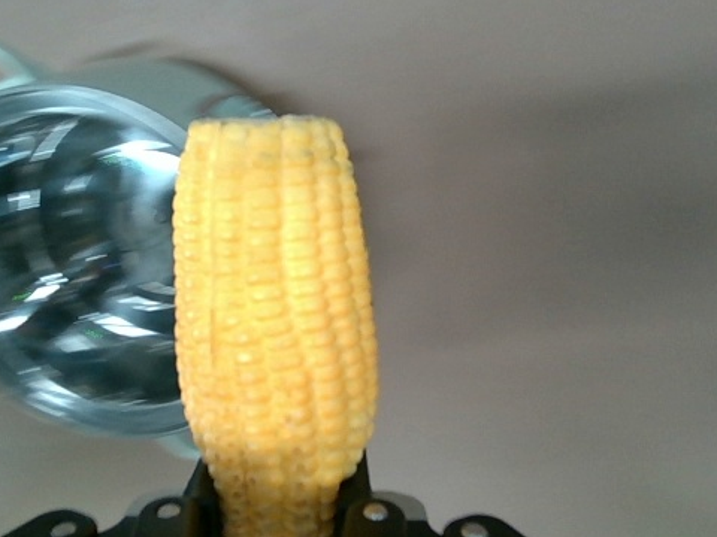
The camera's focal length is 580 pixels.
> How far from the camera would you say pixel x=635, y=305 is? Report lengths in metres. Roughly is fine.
approx. 0.46 m
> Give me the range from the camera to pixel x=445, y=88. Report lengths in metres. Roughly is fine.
approx. 0.41 m
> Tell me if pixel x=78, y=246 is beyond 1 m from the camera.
no
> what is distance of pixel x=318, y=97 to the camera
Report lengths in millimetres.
approx. 420 mm
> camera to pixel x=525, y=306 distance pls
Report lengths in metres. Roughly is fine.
approx. 0.47 m
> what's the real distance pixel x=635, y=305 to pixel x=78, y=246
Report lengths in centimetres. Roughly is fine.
approx. 42 cm
